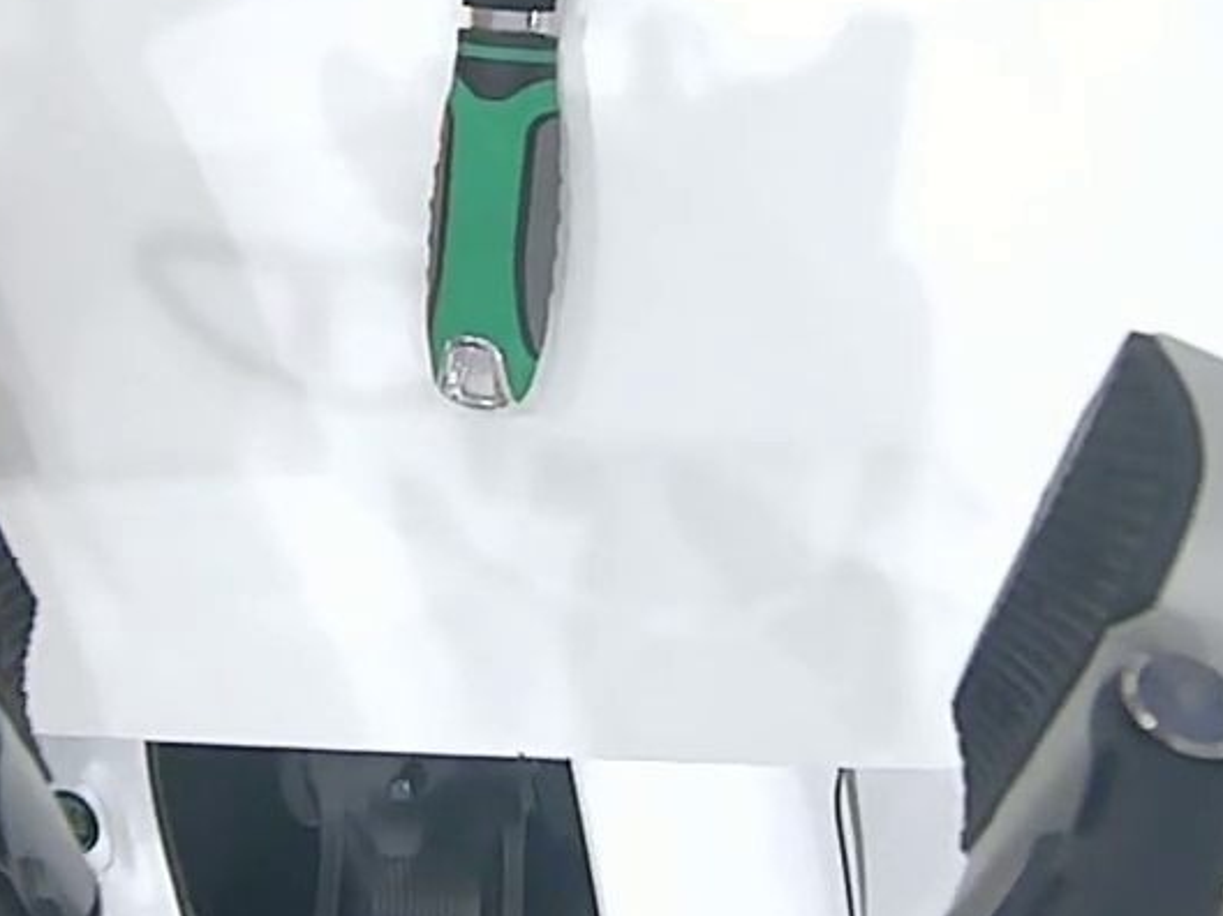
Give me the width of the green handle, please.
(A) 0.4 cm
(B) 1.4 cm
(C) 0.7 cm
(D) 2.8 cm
D

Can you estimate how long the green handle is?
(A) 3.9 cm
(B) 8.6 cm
B

